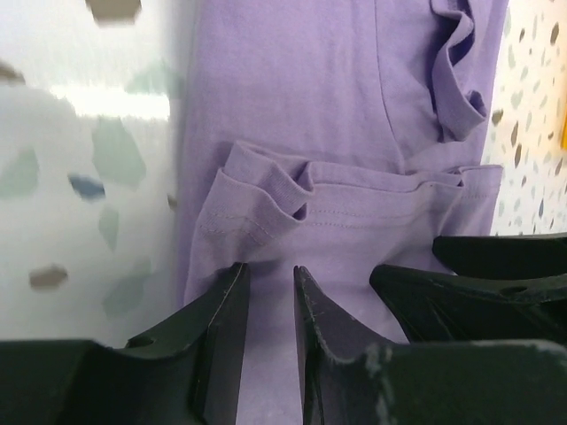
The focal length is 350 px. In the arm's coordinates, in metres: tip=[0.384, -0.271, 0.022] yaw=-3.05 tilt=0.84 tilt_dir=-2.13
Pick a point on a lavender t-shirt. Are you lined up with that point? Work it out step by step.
Lavender t-shirt: pixel (337, 121)
Spot straight below the gripper: (261, 267)
Gap right in the picture: about 0.044 m
Gap up in the picture: about 0.064 m
Picture right, in the arm's axes = (cos(yaw), sin(yaw)) = (cos(-3.05), sin(-3.05)) = (-0.996, -0.091)
Picture up, in the arm's axes = (-sin(yaw), cos(yaw)) = (0.091, -0.996)
Move = gap right * picture right + gap up * picture up = 0.044 * (-0.996, -0.091) + 0.064 * (0.091, -0.996) = (-0.038, -0.068) m
Target = tip + move = (0.384, -0.271) + (-0.038, -0.068) = (0.346, -0.339) m
Length of the move = sqrt((-0.038)^2 + (-0.068)^2) = 0.078 m
Lined up (within 0.02 m)? 0.078 >= 0.02, so no
